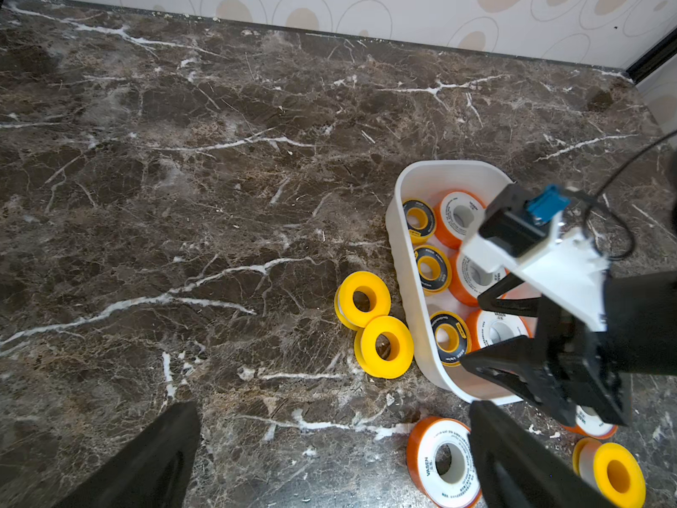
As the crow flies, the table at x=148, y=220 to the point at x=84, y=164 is 10 centimeters.
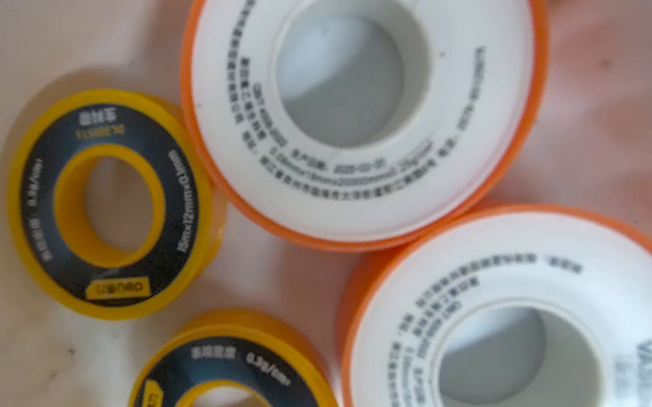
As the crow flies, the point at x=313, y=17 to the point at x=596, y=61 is 6 centimeters.
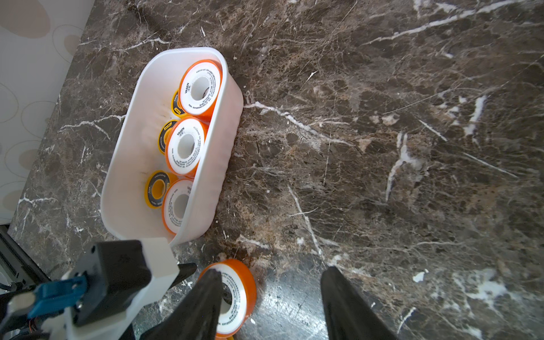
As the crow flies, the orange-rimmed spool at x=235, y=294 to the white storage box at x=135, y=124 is 26 centimeters.
